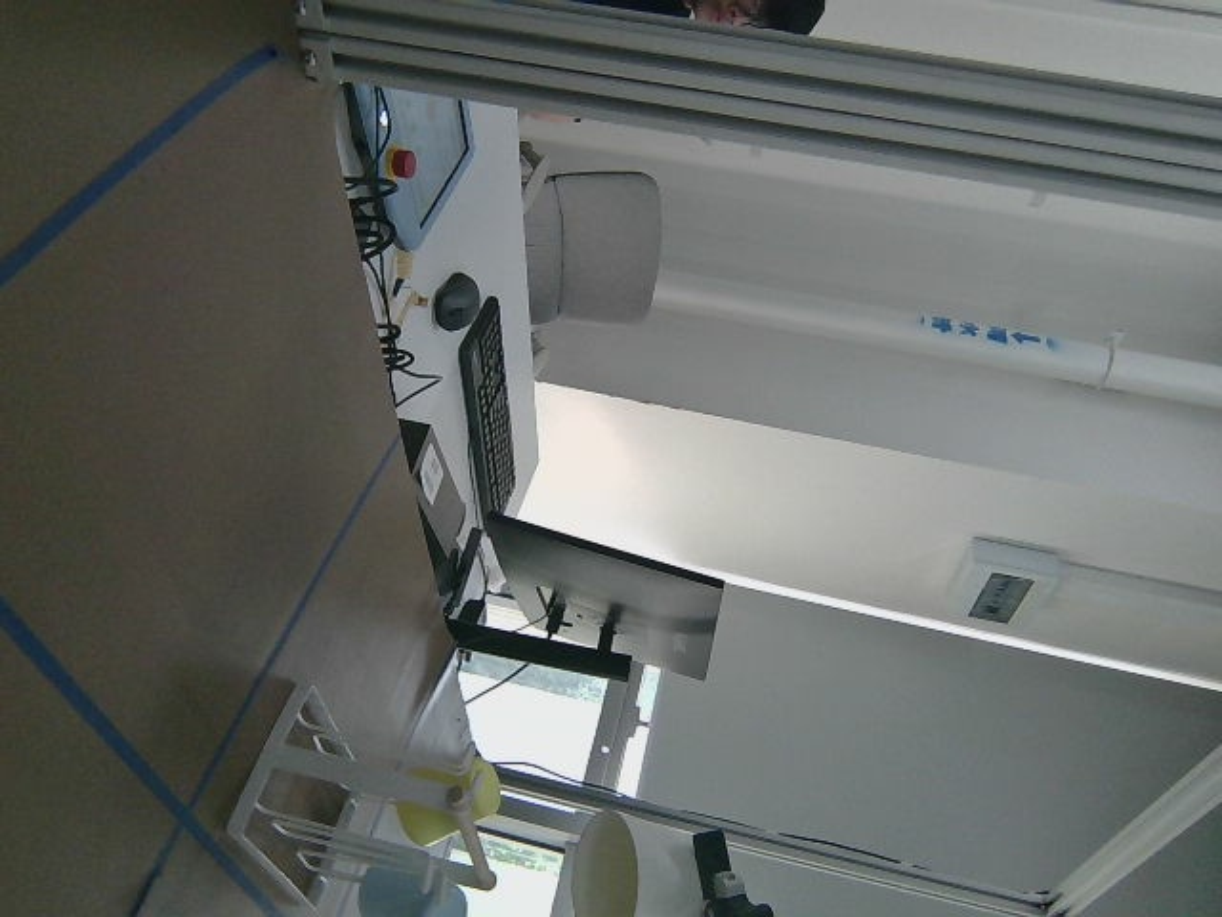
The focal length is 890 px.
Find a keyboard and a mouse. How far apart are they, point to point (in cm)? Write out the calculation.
Keyboard: at (482, 352), depth ≈ 119.5 cm
Mouse: at (455, 300), depth ≈ 105.4 cm
Gap in the image plane ≈ 4.5 cm
Depth gap = 119.5 - 105.4 = 14.1 cm
Distance = √(gap in the image plane² + depth gap²) = √(4.5² + 14.1²) = 14.8 cm
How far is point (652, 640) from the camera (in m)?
1.37
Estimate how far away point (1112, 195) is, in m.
0.54
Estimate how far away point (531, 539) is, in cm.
118.0
